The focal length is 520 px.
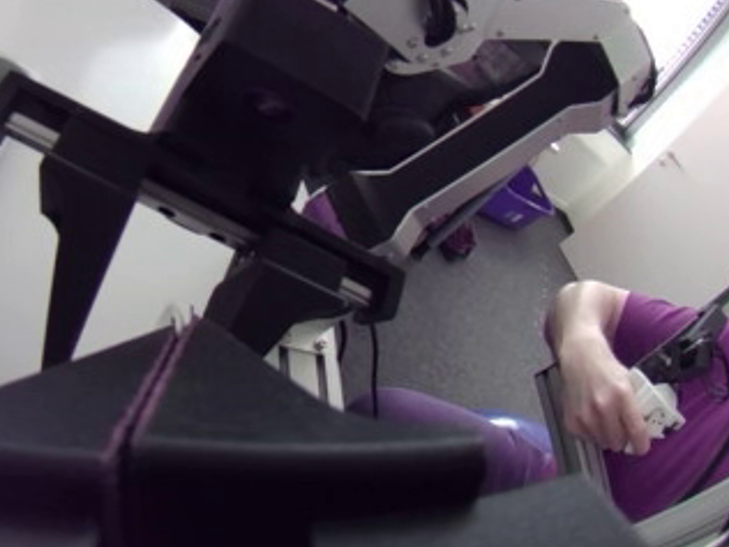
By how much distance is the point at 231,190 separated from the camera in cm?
15.6

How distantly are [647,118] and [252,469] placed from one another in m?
4.07

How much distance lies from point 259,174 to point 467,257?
7.645ft

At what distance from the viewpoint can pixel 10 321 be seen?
330mm

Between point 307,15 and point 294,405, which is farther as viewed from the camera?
point 307,15

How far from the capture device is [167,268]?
1.515ft

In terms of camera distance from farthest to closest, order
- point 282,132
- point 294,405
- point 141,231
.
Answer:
point 141,231
point 282,132
point 294,405

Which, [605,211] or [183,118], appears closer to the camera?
[183,118]

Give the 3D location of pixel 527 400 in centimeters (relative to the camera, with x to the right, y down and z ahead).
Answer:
(72.1, 54.4, 214.2)

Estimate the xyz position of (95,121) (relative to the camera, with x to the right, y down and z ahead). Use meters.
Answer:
(-0.080, -0.046, 0.139)

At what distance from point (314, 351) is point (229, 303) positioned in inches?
12.58

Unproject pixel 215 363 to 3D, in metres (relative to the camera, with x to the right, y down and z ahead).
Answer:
(-0.022, 0.014, 0.077)

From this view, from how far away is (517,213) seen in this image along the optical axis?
9.323ft

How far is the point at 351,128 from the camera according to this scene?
0.13 metres

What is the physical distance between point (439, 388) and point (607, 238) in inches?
83.89

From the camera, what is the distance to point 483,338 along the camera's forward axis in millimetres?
2156

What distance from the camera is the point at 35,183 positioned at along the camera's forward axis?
1.327ft

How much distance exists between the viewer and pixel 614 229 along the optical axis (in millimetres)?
3268

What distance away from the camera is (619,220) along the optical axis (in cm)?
324.6

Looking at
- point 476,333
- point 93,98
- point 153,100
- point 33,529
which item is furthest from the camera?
point 476,333

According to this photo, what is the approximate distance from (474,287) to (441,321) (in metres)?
0.39

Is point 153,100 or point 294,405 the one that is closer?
point 294,405

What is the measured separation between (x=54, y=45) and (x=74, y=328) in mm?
559
